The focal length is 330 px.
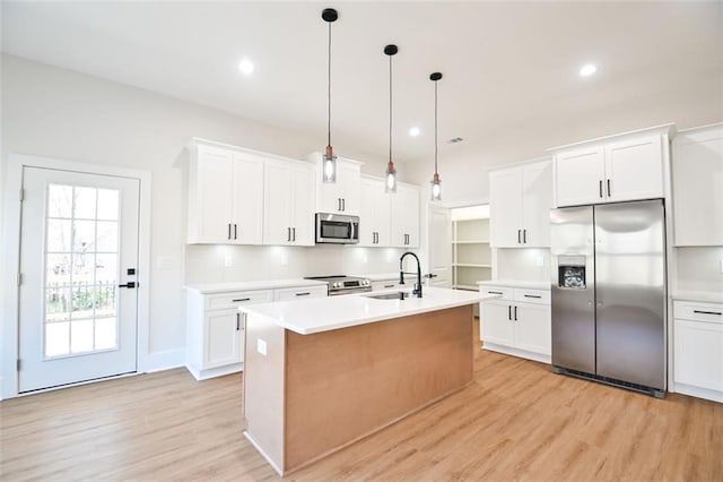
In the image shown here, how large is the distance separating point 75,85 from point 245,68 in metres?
1.80

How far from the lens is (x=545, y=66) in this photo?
3.27 m

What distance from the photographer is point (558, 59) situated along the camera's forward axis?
3.15m

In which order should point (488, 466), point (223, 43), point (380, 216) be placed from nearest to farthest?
point (488, 466) < point (223, 43) < point (380, 216)

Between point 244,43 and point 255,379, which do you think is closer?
point 255,379

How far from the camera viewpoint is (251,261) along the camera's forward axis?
178 inches

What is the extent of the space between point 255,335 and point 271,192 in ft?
7.87

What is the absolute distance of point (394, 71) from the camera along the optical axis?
3383 mm

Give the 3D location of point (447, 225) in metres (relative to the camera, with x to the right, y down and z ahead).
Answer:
(1.70, -0.30, 6.56)

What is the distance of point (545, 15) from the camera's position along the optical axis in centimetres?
256

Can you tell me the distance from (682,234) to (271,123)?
5019 mm

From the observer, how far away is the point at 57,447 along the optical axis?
234 centimetres

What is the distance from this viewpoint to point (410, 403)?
9.30ft

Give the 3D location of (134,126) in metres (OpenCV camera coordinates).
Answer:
(-2.56, -1.29, 3.77)

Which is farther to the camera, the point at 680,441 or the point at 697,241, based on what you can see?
the point at 697,241

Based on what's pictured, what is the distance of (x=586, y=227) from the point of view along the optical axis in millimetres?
3641

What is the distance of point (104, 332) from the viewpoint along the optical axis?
11.7 ft

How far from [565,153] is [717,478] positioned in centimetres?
310

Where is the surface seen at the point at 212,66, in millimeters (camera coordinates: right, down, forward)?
(-1461, -1717, 3281)

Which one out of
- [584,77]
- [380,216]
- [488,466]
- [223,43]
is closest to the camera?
[488,466]

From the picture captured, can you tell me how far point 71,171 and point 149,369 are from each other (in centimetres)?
227

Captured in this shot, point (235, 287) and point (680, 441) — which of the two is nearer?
point (680, 441)

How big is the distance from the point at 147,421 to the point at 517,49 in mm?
4478
